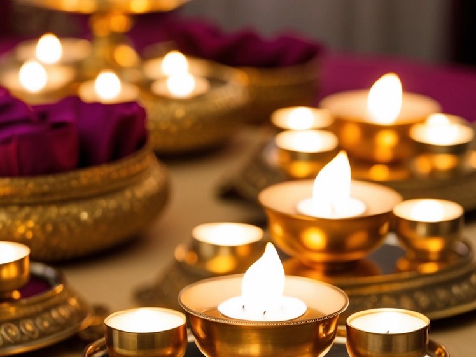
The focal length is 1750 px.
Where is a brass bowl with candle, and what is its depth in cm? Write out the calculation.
Pixel: (263, 337)
Edges: (190, 325), (336, 329)
Size in pixels = sqrt((336 - 190)**2 + (329 - 325)**2) = 146 px
Real size ~ 8.6 cm
Distance from the camera = focal length * real size / size in pixels = 1750 * 8.6 / 146 = 103.1 cm
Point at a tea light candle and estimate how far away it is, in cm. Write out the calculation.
Pixel: (264, 293)
Edges: (242, 319), (283, 268)
Size in pixels = sqrt((283 - 242)**2 + (319 - 268)**2) = 65 px
Real size ~ 3.9 cm
Distance from the camera = focal length * real size / size in pixels = 1750 * 3.9 / 65 = 105.0 cm
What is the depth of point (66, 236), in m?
1.365
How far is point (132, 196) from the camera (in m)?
1.411
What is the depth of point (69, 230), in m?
1.364
